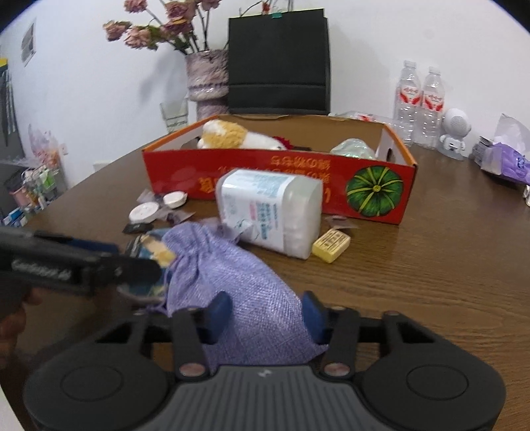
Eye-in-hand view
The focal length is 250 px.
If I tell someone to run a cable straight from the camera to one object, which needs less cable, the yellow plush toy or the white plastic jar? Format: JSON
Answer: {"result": "the white plastic jar"}
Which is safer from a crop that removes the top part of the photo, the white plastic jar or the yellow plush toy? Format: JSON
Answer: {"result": "the white plastic jar"}
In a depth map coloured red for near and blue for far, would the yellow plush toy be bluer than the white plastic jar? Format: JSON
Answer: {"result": "yes"}
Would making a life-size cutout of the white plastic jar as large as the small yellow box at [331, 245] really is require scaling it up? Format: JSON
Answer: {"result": "no"}
